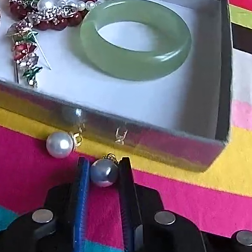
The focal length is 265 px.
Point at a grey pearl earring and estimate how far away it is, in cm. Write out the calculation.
Location: (103, 173)
Edges: (104, 157), (104, 187)
Span in pixels = 187 - 157 = 30 px
Real span ≈ 1.5 cm
Depth = focal length · real span / span in pixels = 265 · 1.5 / 30 = 13.2 cm
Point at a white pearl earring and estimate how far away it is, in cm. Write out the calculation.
Location: (59, 144)
Edges: (64, 131), (64, 157)
Span in pixels = 157 - 131 = 26 px
Real span ≈ 1.4 cm
Depth = focal length · real span / span in pixels = 265 · 1.4 / 26 = 14.3 cm
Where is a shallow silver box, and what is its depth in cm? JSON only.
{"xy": [223, 58], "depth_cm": 16.1}
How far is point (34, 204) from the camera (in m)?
0.119
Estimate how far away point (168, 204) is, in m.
0.122
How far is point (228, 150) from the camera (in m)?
0.143
